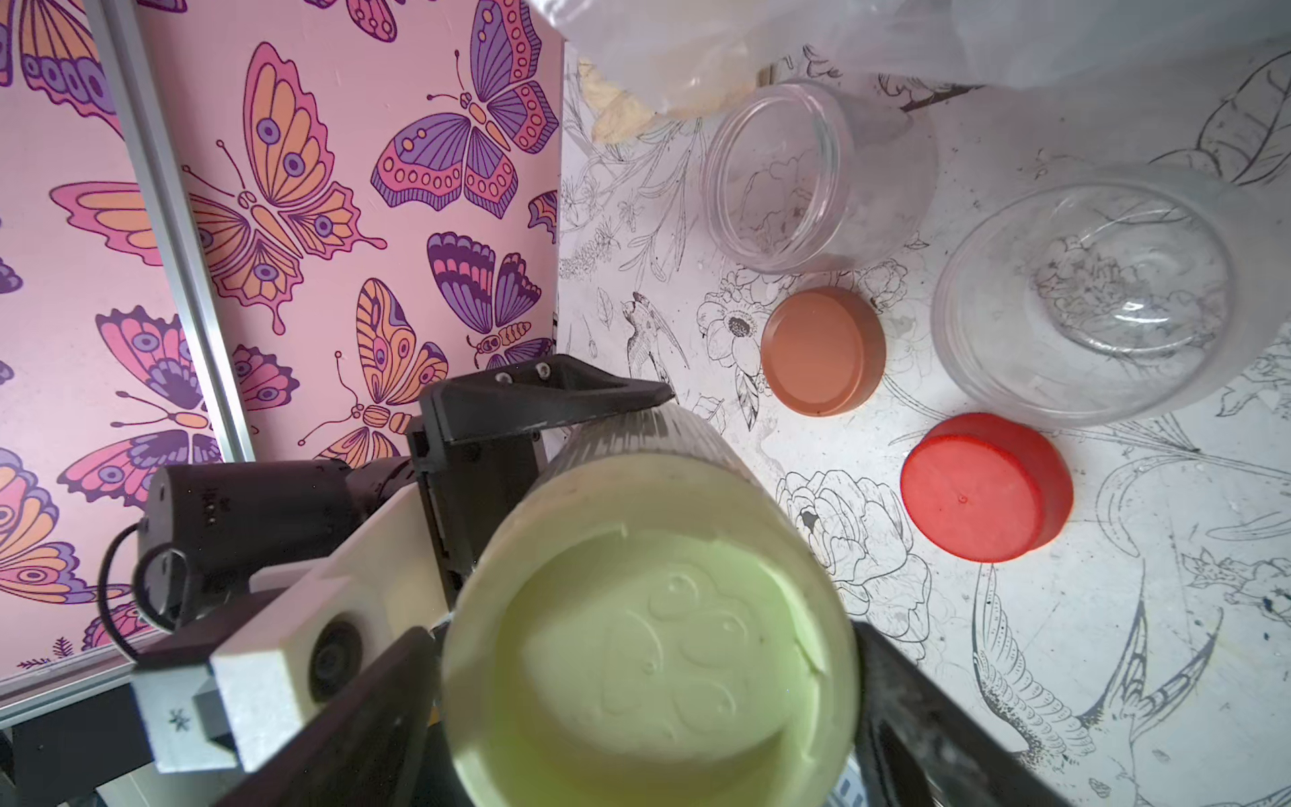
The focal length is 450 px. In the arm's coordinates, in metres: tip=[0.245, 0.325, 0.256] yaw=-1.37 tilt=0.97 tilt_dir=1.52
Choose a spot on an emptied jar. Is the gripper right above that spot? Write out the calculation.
Emptied jar: pixel (817, 175)
Going straight down, the gripper lands at: (637, 655)
Error right in the image ≈ -0.065 m (measured parallel to the ground, though from here the point appears right of the landing spot)
Error up in the image ≈ 0.110 m
Image right, in the arm's axes = (cos(yaw), sin(yaw)) = (cos(-1.37), sin(-1.37)) = (0.199, -0.980)
Image up, in the arm's axes = (-sin(yaw), cos(yaw)) = (0.980, 0.199)
Move = error right × image right + error up × image up = -0.065 × (0.199, -0.980) + 0.110 × (0.980, 0.199) = (0.095, 0.086) m
Goal = tip + move = (0.245, 0.325) + (0.095, 0.086) = (0.340, 0.411) m
Distance to move = √(0.095² + 0.086²) = 0.128 m
Lined up (within 0.02 m)? 0.128 ≥ 0.02, so no
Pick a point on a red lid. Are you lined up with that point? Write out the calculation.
Red lid: pixel (984, 475)
Going straight down, the gripper lands at: (637, 655)
Error right in the image ≈ -0.007 m (measured parallel to the ground, though from here the point appears right of the landing spot)
Error up in the image ≈ -0.020 m (measured parallel to the ground, though from here the point appears above the landing spot)
Image right, in the arm's axes = (cos(yaw), sin(yaw)) = (cos(-1.37), sin(-1.37)) = (0.199, -0.980)
Image up, in the arm's axes = (-sin(yaw), cos(yaw)) = (0.980, 0.199)
Move = error right × image right + error up × image up = -0.007 × (0.199, -0.980) + (-0.020) × (0.980, 0.199) = (-0.021, 0.003) m
Goal = tip + move = (0.245, 0.325) + (-0.021, 0.003) = (0.224, 0.328) m
Distance to move = √((-0.021)² + 0.003²) = 0.021 m
Lined up (within 0.02 m)? 0.021 ≥ 0.02, so no
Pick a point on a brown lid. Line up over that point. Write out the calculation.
Brown lid: pixel (822, 337)
Going straight down, the gripper lands at: (637, 655)
Error right in the image ≈ -0.110 m (measured parallel to the ground, though from here the point appears right of the landing spot)
Error up in the image ≈ 0.033 m
Image right, in the arm's axes = (cos(yaw), sin(yaw)) = (cos(-1.37), sin(-1.37)) = (0.199, -0.980)
Image up, in the arm's axes = (-sin(yaw), cos(yaw)) = (0.980, 0.199)
Move = error right × image right + error up × image up = -0.110 × (0.199, -0.980) + 0.033 × (0.980, 0.199) = (0.010, 0.114) m
Goal = tip + move = (0.245, 0.325) + (0.010, 0.114) = (0.255, 0.439) m
Distance to move = √(0.010² + 0.114²) = 0.114 m
Lined up to begin with (within 0.02 m)? 0.114 ≥ 0.02, so no
